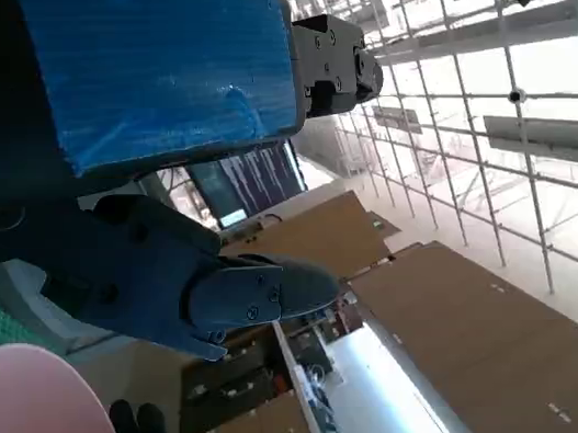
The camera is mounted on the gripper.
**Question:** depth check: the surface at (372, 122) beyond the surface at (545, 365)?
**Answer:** yes

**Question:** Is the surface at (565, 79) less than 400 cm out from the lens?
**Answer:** yes

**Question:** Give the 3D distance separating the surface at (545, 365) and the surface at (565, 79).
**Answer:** 170 cm

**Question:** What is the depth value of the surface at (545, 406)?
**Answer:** 187 cm

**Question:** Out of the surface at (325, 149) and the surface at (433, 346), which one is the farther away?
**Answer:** the surface at (325, 149)

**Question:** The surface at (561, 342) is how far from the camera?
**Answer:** 214 cm

